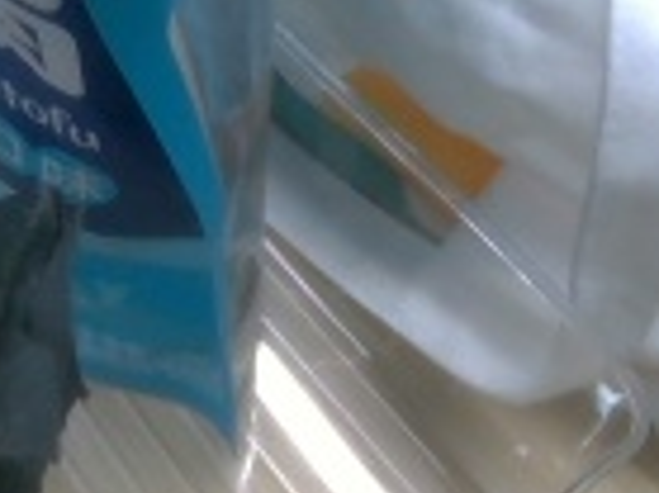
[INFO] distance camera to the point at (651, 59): 195 millimetres
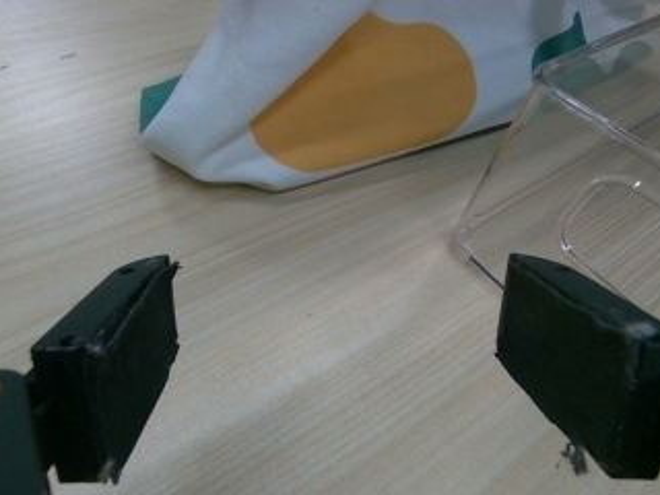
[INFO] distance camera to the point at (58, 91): 220 millimetres
